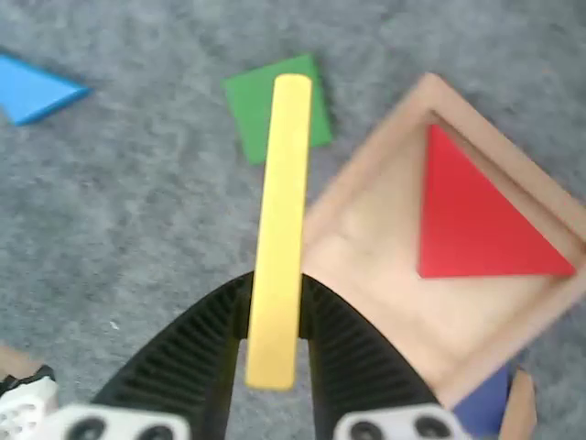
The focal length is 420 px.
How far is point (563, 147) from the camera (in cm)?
18.3
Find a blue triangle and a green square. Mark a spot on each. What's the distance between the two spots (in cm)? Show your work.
Blue triangle: at (37, 92), depth ≈ 17.4 cm
Green square: at (252, 110), depth ≈ 17.4 cm
Gap across the image ≈ 9.0 cm
Depth gap = 17.4 - 17.4 = 0.0 cm
Straight-line distance = sqrt(gap across the image^2 + depth gap^2) = sqrt(9.0^2 + 0.0^2) = 9.0 cm
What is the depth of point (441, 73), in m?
0.18
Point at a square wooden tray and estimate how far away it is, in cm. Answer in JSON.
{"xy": [366, 230], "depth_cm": 19.6}
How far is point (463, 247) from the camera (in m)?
0.19
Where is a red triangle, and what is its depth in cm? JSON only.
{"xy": [485, 230], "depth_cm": 19.0}
